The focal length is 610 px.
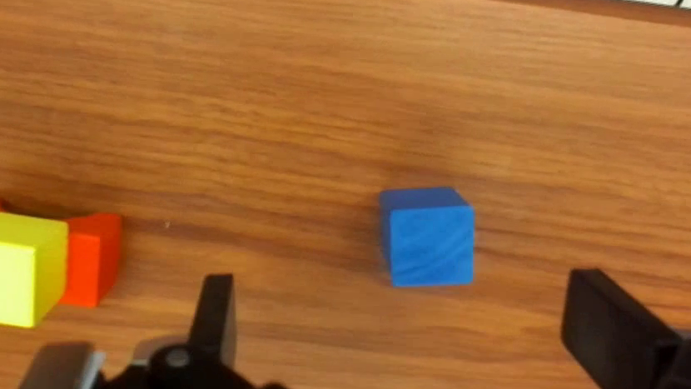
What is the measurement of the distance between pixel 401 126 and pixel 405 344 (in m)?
0.097

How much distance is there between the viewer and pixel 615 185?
257 millimetres

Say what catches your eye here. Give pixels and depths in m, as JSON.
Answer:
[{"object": "blue toy", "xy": [431, 245], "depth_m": 0.228}]

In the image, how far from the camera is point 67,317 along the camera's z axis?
0.861ft

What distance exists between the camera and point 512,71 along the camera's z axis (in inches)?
9.60

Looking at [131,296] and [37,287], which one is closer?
[37,287]

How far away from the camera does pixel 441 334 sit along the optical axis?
0.271 meters

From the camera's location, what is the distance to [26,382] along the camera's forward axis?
0.100 meters

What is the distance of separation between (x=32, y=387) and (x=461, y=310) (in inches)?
7.90

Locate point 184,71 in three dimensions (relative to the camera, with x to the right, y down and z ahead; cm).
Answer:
(-6.3, -4.8, 23.8)

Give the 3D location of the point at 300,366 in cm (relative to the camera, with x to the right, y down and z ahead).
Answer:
(-2.0, 7.8, 27.3)

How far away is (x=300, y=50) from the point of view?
0.238 m

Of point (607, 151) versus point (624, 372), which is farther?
point (607, 151)

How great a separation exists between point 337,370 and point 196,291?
0.073 metres

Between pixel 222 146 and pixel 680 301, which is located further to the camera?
pixel 680 301

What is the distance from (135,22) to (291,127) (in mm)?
72

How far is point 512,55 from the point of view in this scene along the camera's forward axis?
0.796ft

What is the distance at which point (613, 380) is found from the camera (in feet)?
0.463
